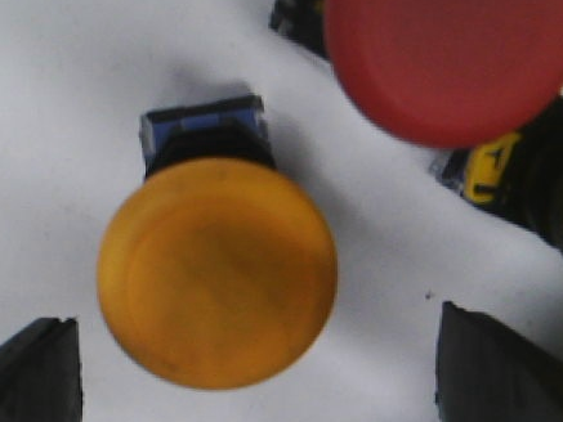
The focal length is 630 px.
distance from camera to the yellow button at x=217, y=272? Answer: about 97 millimetres
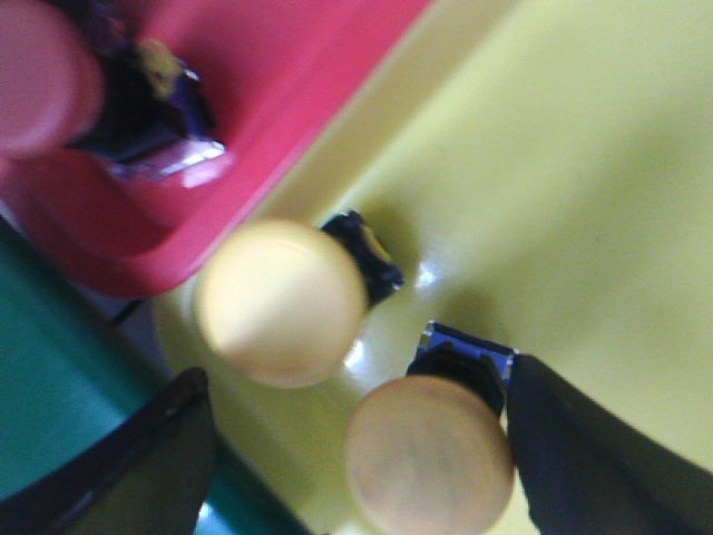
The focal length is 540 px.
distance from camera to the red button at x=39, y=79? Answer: about 131 millimetres
